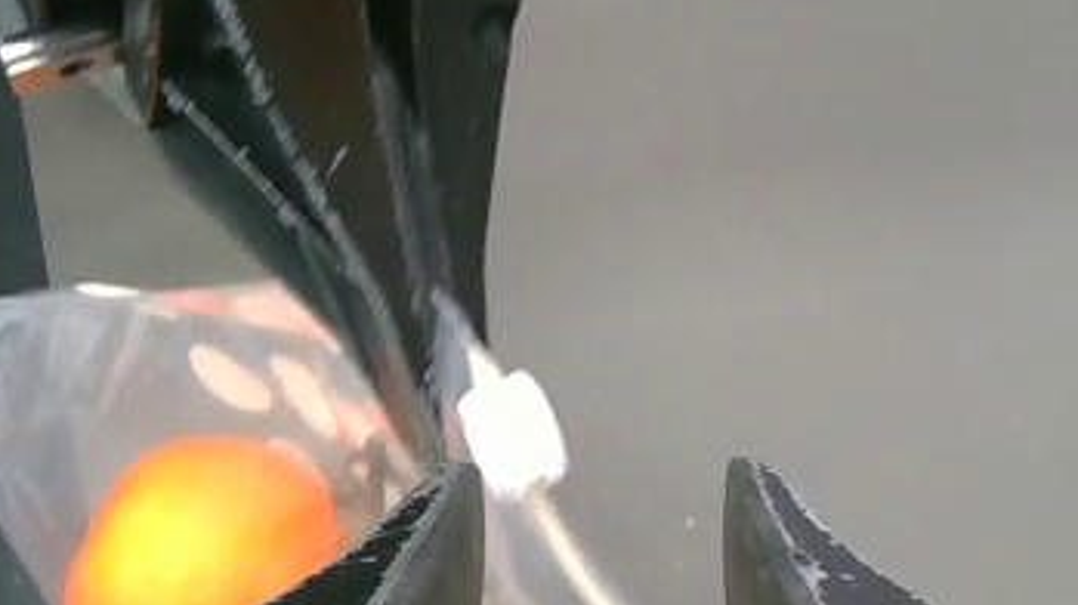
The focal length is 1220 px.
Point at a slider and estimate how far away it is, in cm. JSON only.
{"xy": [514, 424], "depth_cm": 16.9}
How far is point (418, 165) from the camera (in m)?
0.18
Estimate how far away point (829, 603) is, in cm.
9.9
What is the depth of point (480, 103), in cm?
18.3
